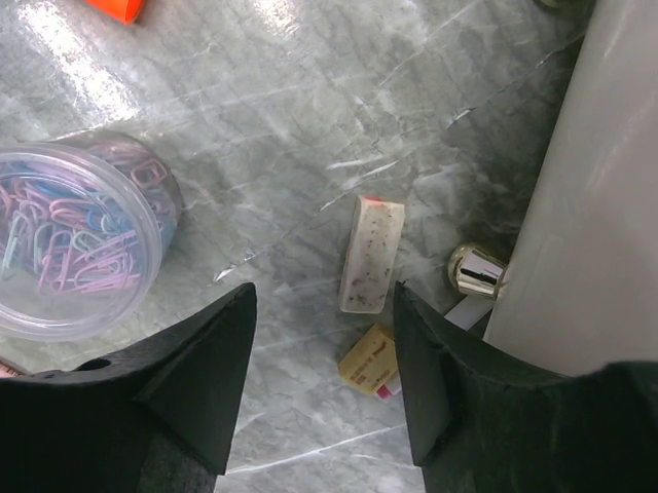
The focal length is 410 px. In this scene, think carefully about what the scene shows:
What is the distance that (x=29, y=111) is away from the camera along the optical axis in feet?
0.479

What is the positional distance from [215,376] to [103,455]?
0.043m

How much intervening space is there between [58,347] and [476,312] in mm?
199

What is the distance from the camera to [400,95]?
16.7 cm

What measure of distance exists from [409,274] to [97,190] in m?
0.138

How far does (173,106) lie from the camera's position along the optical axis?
154mm

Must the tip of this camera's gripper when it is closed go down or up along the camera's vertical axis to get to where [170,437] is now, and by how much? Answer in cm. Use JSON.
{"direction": "down", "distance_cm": 1.8}

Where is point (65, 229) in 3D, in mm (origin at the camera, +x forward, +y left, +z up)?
(120, 82, 5)

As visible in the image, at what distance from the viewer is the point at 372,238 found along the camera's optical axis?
0.582 feet

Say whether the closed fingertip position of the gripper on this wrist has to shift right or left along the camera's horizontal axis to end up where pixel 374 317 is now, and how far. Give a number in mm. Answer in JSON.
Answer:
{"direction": "right", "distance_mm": 25}

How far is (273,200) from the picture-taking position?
0.174 m

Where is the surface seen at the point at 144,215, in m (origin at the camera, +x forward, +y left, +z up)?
(0.121, 0.058, 0.009)

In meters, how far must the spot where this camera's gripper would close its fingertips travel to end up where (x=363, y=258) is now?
0.038

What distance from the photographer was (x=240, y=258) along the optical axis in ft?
0.594

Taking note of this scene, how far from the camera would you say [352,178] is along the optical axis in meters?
0.177

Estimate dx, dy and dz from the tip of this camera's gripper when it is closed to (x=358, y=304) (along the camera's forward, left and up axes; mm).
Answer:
(38, -15, -9)

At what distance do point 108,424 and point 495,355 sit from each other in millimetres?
70

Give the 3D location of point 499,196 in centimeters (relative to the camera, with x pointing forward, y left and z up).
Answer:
(19.3, -7.8, 2.3)

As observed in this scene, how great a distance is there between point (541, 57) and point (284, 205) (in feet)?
0.419

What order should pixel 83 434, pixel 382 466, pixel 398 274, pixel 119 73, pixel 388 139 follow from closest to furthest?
1. pixel 83 434
2. pixel 119 73
3. pixel 388 139
4. pixel 398 274
5. pixel 382 466

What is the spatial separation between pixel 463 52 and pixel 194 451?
169 mm

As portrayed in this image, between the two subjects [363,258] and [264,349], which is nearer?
[363,258]

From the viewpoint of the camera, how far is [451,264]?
0.192m

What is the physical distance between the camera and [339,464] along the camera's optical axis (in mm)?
240

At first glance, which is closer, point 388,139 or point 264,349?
point 388,139

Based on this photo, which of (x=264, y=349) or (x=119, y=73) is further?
(x=264, y=349)

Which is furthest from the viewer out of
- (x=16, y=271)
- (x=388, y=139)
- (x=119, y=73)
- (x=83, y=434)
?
(x=388, y=139)
